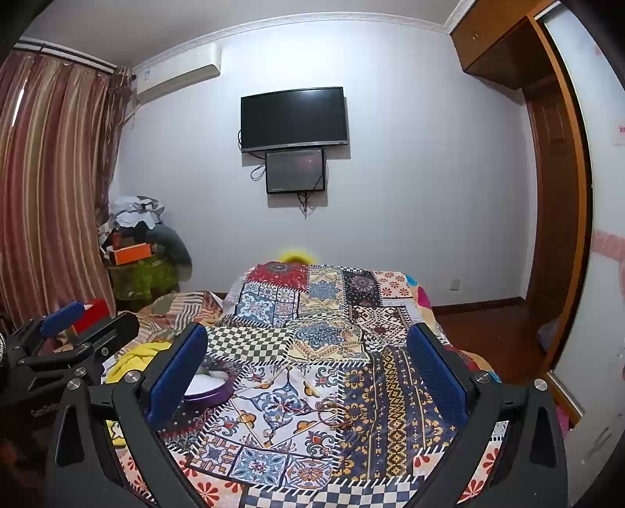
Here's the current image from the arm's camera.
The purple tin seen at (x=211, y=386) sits 0.4 meters from the camera.
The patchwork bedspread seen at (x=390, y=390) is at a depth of 0.3 meters.
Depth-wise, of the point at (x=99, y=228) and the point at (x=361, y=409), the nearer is the point at (x=361, y=409).
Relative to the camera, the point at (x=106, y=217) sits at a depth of 1.6 meters.
